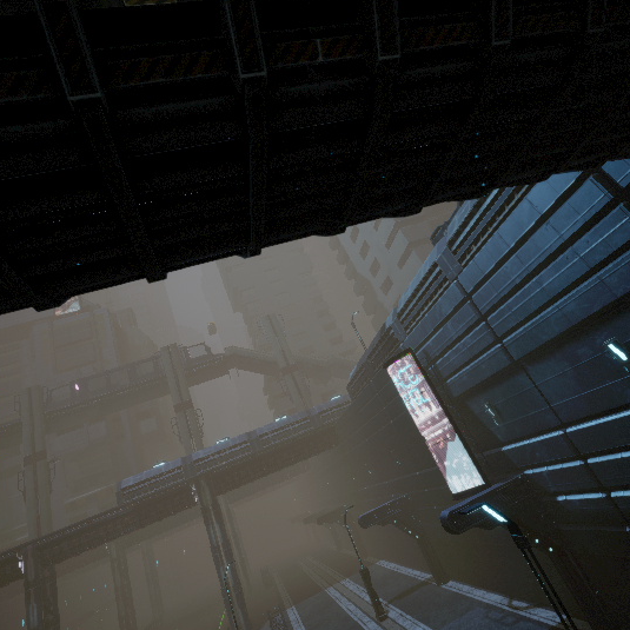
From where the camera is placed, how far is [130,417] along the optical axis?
5926cm

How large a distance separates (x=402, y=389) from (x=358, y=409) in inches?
318

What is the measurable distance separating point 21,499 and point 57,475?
6.46 meters

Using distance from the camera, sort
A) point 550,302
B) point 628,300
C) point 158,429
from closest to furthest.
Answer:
point 628,300, point 550,302, point 158,429

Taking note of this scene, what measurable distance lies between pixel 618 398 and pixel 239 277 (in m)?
66.5

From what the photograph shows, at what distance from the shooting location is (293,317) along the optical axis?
2758 inches

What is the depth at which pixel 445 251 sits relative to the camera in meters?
15.3

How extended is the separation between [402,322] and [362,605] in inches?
759

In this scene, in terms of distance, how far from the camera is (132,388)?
4756 centimetres

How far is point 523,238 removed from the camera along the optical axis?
11610mm

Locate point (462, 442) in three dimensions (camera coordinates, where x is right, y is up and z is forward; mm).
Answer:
(6284, -5461, 16918)

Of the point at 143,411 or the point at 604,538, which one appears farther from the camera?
the point at 143,411

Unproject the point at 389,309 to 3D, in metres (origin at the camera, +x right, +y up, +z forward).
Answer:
(9.47, 0.83, 49.71)

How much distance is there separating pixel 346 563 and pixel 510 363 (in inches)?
1413

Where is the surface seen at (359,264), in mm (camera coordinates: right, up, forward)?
(6121, 7176, 53254)

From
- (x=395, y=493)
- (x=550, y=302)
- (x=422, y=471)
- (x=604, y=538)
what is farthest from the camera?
(x=395, y=493)

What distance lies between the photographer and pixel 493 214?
1270 cm

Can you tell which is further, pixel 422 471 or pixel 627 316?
pixel 422 471

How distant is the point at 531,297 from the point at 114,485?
191 feet

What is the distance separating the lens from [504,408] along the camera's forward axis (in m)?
14.8

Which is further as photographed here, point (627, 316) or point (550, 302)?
point (550, 302)

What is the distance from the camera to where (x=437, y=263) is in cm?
1598

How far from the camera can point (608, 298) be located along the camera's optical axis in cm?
991
